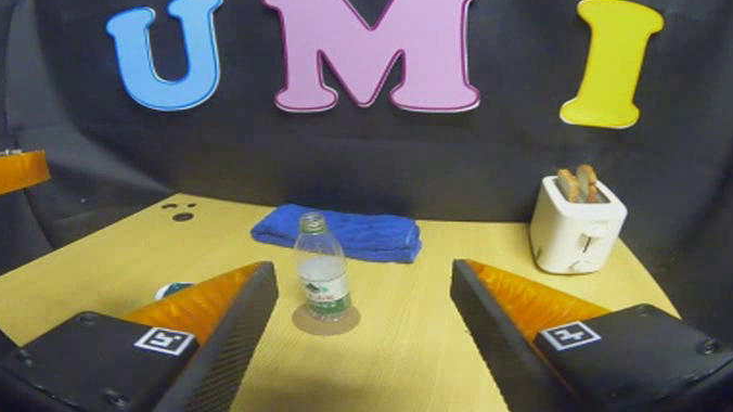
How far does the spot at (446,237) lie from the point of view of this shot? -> Roughly 26.6 in from the viewpoint.
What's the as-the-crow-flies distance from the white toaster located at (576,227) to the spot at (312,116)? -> It's about 20.4 in.
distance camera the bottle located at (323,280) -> Looks like 15.4 in.
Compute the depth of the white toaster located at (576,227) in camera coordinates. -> It's roughly 17.8 in from the lens.
